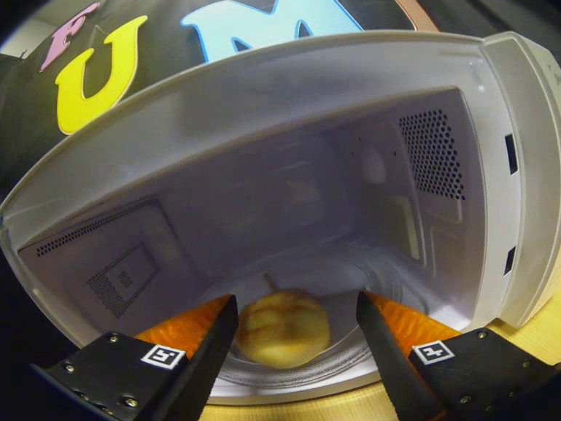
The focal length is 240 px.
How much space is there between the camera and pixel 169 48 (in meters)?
0.327

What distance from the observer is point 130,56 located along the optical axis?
32.6 cm

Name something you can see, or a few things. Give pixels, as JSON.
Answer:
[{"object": "pale turntable", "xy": [298, 369]}]

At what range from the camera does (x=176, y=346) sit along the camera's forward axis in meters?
0.081

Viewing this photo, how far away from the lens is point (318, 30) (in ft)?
1.018

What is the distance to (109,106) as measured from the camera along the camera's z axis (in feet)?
1.149

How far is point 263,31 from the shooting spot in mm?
315
